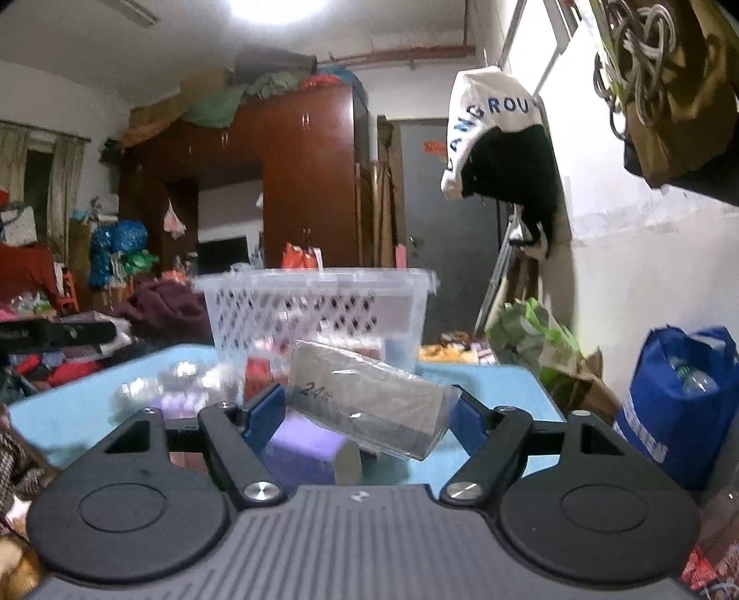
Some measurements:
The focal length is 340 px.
Find the depth of the blue table located at (488, 382). Answer in m. Number only.
Answer: 0.39
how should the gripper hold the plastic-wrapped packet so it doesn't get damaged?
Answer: gently, without squeezing hard
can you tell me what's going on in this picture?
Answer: a black gripper is holding a plastic-wrapped packet over a blue table with a clear basket on it, in a cluttered room with a big brown wardrobe at the back.
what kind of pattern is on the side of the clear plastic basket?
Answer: rows of small holes
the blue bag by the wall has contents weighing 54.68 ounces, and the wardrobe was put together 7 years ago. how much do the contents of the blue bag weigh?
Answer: they weigh 54.68 ounces.
